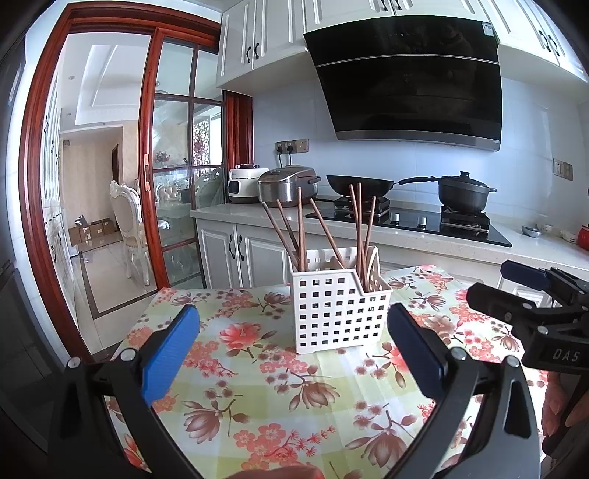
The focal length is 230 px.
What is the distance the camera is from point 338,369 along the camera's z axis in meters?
0.297

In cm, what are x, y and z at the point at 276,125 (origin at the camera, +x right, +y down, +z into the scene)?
(-12.4, -83.0, 147.1)

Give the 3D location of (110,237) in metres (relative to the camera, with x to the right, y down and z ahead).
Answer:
(-3.949, -0.106, 3.747)

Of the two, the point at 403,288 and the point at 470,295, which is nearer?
the point at 470,295

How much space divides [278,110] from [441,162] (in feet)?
3.695

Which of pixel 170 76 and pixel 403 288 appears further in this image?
pixel 170 76

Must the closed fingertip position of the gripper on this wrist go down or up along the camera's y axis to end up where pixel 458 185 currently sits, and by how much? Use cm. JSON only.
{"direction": "up", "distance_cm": 24.3}

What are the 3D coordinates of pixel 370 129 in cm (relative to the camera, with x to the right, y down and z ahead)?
(39.6, -58.2, 103.0)

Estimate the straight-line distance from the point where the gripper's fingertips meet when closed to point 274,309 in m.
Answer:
0.346

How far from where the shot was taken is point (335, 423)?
206 mm

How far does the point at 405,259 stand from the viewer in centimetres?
65.9

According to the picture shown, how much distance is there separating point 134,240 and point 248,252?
171.5 cm

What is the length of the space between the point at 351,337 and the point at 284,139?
4.708 feet

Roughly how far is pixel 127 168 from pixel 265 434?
17.462ft

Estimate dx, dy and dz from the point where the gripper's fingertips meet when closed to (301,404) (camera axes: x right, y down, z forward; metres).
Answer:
(0.010, 0.173, 0.107)

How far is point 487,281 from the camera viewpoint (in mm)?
511

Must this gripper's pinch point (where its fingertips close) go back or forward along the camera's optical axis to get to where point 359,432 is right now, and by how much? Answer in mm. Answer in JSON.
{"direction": "forward", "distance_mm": 58}

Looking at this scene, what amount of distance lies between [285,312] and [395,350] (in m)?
0.228

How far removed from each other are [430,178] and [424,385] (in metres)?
0.968

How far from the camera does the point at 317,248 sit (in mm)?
847

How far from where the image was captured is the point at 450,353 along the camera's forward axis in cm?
6.4

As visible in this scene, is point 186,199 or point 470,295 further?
point 186,199

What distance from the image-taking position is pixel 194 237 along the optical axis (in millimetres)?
1517

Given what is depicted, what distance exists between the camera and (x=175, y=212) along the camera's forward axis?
1357 millimetres

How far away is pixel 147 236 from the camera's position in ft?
3.868

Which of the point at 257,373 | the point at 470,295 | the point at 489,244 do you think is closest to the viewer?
the point at 470,295

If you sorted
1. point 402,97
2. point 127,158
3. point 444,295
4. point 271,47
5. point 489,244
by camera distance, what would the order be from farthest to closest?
point 127,158 → point 271,47 → point 402,97 → point 489,244 → point 444,295
